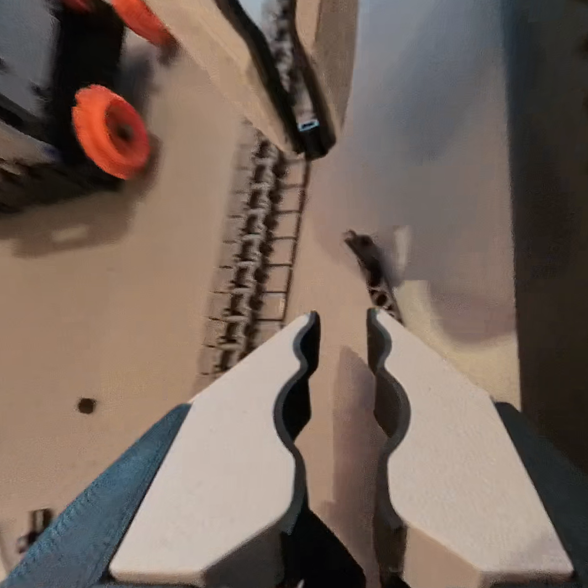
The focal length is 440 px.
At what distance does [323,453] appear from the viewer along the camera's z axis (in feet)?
0.518

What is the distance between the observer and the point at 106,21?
268 mm

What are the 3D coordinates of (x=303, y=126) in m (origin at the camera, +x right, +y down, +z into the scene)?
(0.004, -0.042, 0.125)

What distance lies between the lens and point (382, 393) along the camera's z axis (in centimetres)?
10.0

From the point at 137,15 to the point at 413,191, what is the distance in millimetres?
177

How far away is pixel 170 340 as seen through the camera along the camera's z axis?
211mm

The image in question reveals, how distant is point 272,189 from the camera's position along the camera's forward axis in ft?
0.677

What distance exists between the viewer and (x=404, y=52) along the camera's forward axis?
20.4cm

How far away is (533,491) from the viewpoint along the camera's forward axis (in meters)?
0.066

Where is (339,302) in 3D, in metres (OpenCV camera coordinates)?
(0.019, 0.005, 0.177)

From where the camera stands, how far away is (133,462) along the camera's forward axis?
3.17 inches

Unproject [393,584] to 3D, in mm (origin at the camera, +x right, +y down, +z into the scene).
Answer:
(32, 95, 129)

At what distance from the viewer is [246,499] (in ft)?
0.230
